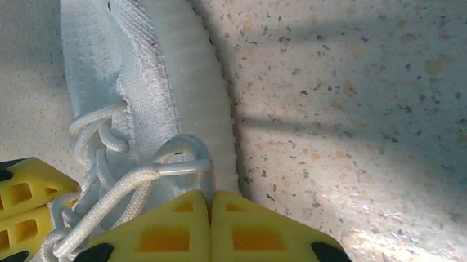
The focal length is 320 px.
Which direction, left or right, aligns the end effector with the sneaker?
[A] left
[B] right
A
Quick check: fingertips to the sneaker, along the approach axis, how far?
[A] 2.2 inches
[B] 3.7 inches
[C] 1.3 inches
A
